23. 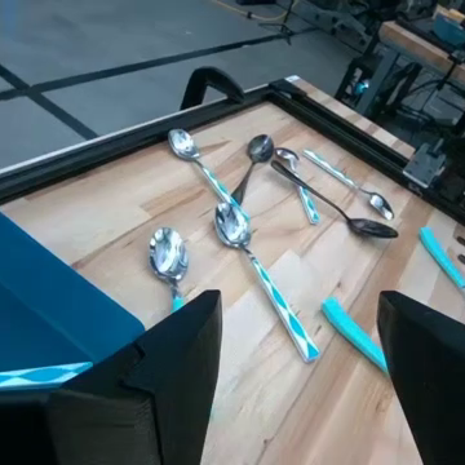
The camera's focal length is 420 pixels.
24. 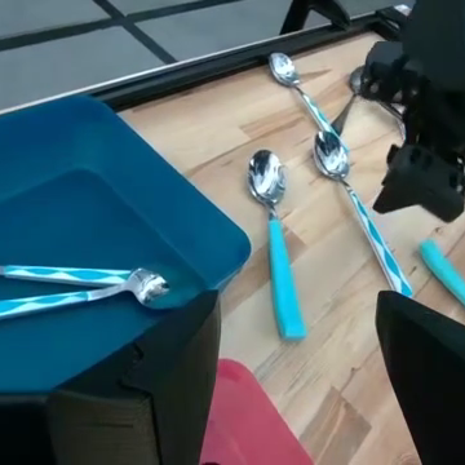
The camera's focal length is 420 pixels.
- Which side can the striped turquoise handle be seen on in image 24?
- Right.
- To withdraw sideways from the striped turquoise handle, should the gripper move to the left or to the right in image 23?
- Left.
